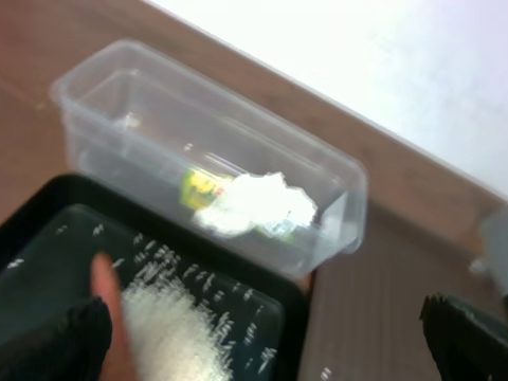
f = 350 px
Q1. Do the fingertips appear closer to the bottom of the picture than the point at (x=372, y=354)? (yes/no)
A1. No.

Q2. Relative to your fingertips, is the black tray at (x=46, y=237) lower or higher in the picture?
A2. Higher.

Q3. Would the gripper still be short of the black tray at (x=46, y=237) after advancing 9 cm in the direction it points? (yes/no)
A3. Yes.

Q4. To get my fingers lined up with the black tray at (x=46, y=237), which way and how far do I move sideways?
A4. 7.8 in left.

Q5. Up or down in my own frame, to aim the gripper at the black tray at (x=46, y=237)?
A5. Down.

